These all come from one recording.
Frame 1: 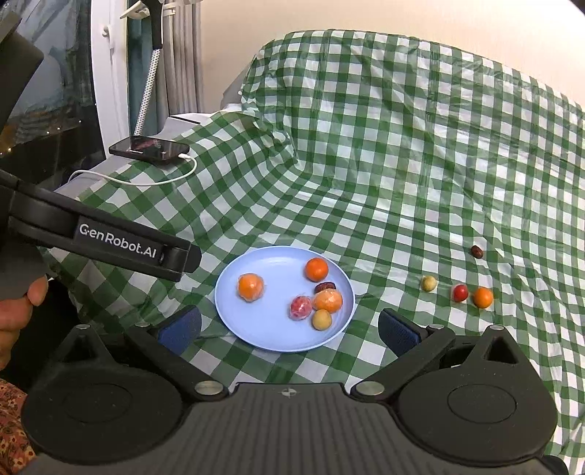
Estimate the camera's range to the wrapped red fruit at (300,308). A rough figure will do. The wrapped red fruit at (300,308) sits about 36 cm away.
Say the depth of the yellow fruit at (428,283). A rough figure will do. Around 41 cm.
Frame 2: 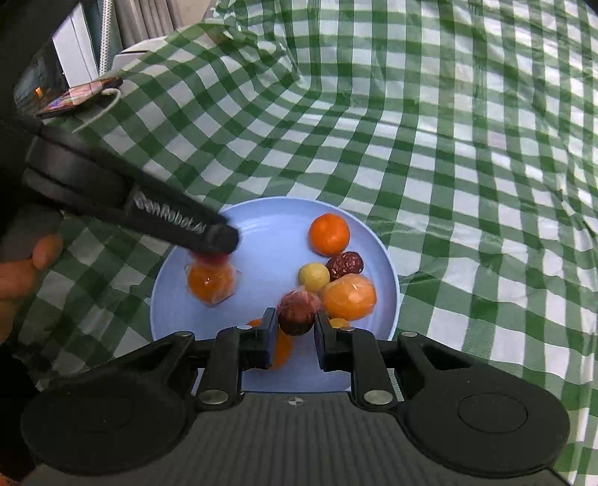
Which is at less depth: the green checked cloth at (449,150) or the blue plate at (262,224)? Should be the blue plate.
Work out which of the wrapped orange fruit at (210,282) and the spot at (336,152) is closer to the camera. The wrapped orange fruit at (210,282) is closest.
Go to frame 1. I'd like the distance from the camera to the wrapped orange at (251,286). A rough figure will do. It's 37 cm away.
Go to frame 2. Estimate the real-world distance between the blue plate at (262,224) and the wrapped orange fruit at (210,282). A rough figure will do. Best guess: 9 cm.
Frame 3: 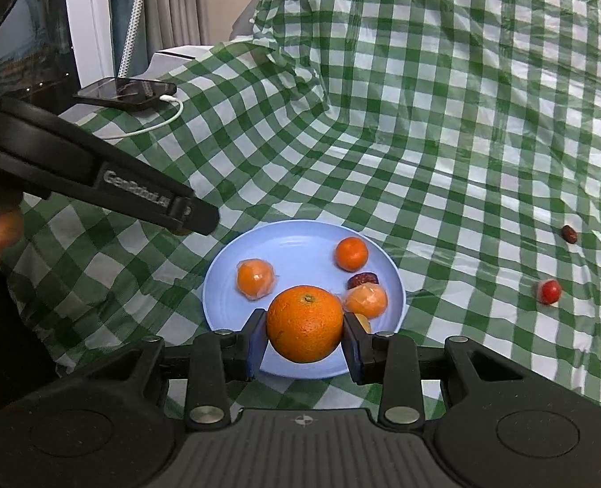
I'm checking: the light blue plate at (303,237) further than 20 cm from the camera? yep
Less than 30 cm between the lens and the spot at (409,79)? nope
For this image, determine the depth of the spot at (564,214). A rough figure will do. Roughly 41 cm.
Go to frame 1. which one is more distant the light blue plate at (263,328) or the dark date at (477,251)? The dark date is deeper.
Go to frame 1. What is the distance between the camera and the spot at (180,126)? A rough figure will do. The spot at (180,126) sits about 52 cm away.
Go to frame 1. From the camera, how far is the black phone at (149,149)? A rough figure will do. Looks like 42 cm.
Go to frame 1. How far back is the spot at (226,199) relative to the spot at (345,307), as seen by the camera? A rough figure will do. Looks like 15 cm.
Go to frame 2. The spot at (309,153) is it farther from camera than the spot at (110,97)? yep
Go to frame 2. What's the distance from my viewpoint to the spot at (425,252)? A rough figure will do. I'd say 24 cm.
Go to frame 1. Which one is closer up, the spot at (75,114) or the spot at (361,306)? the spot at (361,306)
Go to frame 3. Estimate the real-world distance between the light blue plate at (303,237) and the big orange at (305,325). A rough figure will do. Somewhere around 27 cm.
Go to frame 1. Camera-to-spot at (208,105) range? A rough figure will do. 103 cm.
